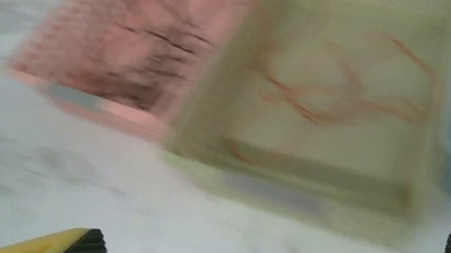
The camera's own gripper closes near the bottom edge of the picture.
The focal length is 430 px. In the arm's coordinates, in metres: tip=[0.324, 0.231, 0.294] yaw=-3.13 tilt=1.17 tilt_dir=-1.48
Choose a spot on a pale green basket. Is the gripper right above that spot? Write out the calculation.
Pale green basket: at (358, 179)
Going straight down, the gripper lands: below the image
Offset right in the image ~ 0.029 m
Offset up in the image ~ 0.159 m
Image right, in the arm's axes = (cos(yaw), sin(yaw)) = (cos(-3.13), sin(-3.13)) = (-1.000, -0.012)
Image up, in the arm's axes = (-sin(yaw), cos(yaw)) = (0.012, -1.000)
Move = offset right * image right + offset up * image up = 0.029 * (-1.000, -0.012) + 0.159 * (0.012, -1.000) = (-0.027, -0.159) m
Goal = tip + move = (0.324, 0.231) + (-0.027, -0.159) = (0.297, 0.072) m
Length of the move = sqrt((-0.027)**2 + (-0.159)**2) = 0.161 m
Lined up (within 0.02 m)? 0.161 >= 0.02, so no
